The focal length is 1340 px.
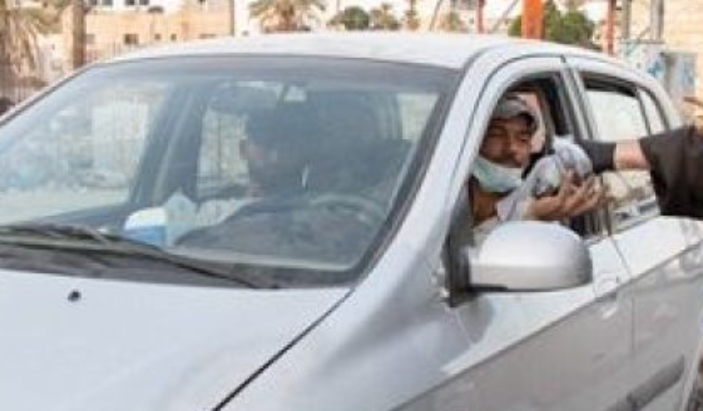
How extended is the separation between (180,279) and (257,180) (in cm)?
55

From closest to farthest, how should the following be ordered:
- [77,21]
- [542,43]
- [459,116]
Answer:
1. [459,116]
2. [542,43]
3. [77,21]

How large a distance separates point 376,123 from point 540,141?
22.9 inches

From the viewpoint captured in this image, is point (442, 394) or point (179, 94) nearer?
point (442, 394)

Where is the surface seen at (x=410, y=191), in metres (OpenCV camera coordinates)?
(0.14, -0.03, 3.13)

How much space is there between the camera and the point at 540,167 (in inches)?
121

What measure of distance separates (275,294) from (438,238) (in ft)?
1.46

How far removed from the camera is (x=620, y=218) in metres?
4.16

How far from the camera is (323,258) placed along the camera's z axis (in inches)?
117

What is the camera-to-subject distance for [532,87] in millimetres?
3888

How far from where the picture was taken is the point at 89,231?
10.4ft

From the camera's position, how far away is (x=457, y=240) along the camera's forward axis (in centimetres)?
308

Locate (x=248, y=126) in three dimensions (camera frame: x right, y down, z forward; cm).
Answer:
(-27, -21, 354)

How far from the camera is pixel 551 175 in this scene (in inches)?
121

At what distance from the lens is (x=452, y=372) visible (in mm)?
2897

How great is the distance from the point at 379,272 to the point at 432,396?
0.28 metres

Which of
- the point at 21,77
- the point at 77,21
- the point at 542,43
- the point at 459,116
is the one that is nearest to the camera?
the point at 459,116

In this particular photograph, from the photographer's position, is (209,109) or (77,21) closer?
(209,109)

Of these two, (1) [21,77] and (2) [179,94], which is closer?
(2) [179,94]

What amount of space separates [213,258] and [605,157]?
89 centimetres

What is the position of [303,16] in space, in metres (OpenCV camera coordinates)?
(-2.49, -9.73, 68.75)

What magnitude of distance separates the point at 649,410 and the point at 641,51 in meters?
13.3

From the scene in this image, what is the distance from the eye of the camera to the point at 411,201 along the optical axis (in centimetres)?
309
